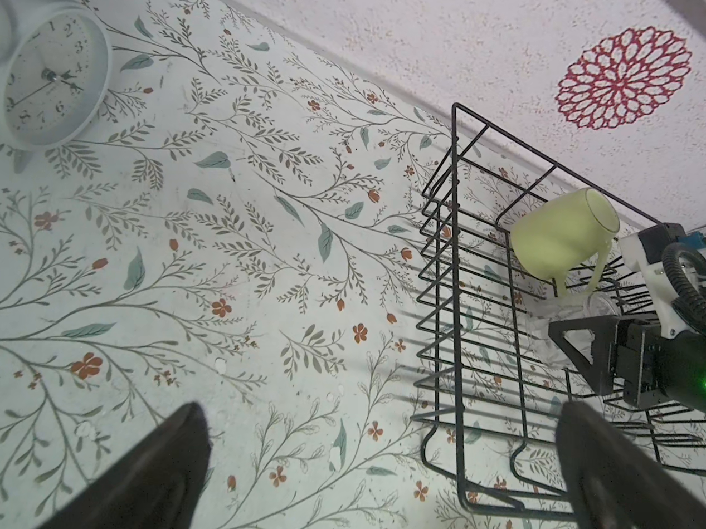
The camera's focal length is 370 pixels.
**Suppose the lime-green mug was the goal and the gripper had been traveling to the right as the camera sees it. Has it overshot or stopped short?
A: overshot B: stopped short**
B: stopped short

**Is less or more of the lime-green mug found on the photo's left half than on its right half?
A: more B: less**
B: less

